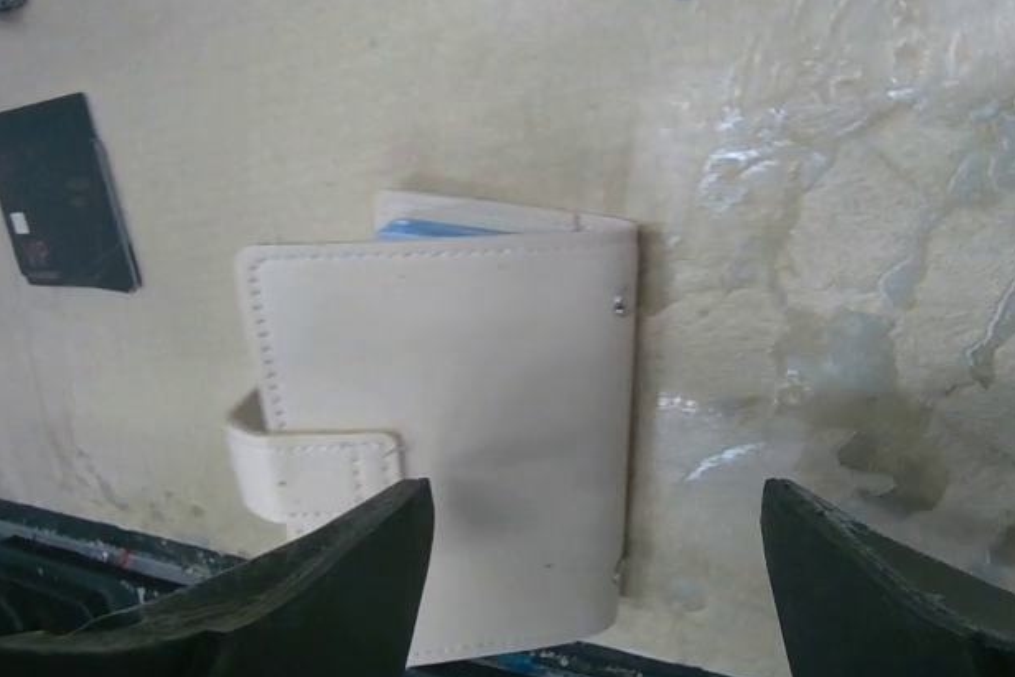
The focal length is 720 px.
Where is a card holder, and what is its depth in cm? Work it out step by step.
Location: (442, 345)
Edge pixels: (228, 416), (627, 441)
Apparent size = sqrt((627 - 228)^2 + (441 - 416)^2) = 400 px
Physical size ≈ 9.2 cm
Depth = focal length * physical size / apparent size = 720 * 9.2 / 400 = 16.6 cm
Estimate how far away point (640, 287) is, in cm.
16.5
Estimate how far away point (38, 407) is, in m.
0.35
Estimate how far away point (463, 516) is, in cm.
16.7
